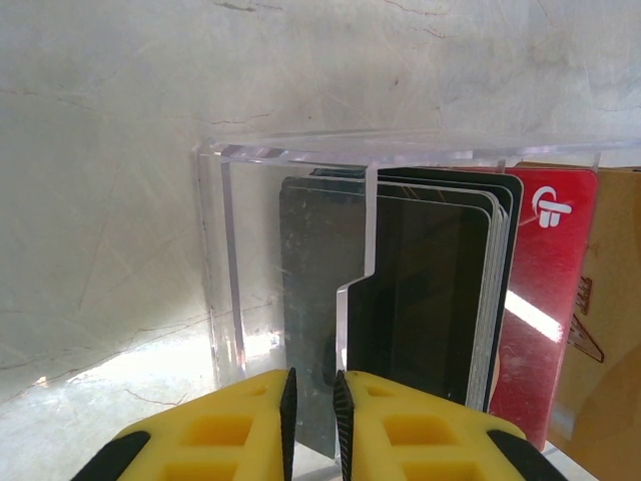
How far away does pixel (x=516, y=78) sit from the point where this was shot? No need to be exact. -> About 0.17 metres from the camera.
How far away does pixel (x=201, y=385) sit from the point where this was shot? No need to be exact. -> About 0.12 metres from the camera.
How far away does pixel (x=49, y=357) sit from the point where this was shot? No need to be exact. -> About 0.09 metres from the camera.
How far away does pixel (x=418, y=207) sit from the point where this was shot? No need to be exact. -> About 0.09 metres from the camera.
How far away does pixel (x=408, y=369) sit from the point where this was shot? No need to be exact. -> About 0.10 metres from the camera.
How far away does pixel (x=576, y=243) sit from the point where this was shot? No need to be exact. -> About 0.10 metres from the camera.
